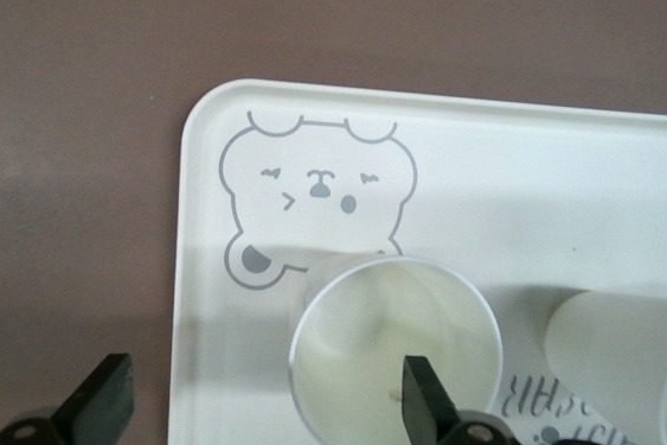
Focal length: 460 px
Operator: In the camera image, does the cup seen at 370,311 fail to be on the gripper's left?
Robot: yes
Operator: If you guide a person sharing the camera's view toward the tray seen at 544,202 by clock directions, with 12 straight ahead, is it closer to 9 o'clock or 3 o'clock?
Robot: 3 o'clock
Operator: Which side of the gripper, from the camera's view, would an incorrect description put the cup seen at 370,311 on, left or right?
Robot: left
